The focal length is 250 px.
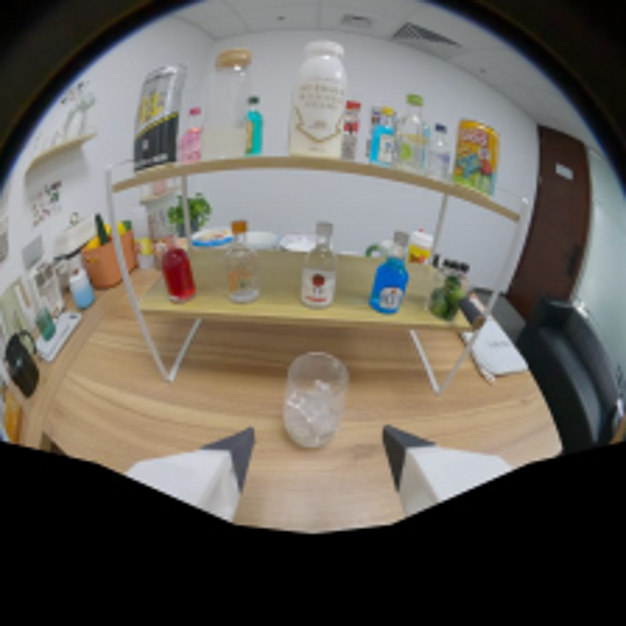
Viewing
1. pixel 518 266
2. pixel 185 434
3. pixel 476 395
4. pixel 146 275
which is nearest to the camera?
pixel 185 434

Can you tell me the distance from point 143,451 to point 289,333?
1.159 feet

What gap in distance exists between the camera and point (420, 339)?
505 millimetres

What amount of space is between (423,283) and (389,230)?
182.4 cm

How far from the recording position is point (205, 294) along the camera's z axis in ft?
0.98

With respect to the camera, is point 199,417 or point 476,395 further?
point 476,395

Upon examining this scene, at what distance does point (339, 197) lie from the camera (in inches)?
71.92

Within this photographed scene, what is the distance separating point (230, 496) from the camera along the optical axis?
8.0 cm

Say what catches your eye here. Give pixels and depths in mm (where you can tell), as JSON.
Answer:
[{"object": "dark door", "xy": [557, 210]}, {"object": "wooden desk", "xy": [127, 406], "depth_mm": 298}, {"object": "white wall", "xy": [473, 102]}]

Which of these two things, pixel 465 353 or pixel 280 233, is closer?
pixel 465 353

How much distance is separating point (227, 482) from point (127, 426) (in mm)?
339

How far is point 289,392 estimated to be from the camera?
0.784ft

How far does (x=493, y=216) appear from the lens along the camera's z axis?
5.968 ft

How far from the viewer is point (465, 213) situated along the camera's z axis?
1843mm

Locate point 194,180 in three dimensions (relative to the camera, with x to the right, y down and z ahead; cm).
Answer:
(-101.4, -115.0, 167.0)

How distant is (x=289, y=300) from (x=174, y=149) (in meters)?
0.23

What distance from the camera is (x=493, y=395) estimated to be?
0.37 metres

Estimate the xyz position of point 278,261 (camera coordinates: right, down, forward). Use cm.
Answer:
(-5.8, -8.8, 39.2)
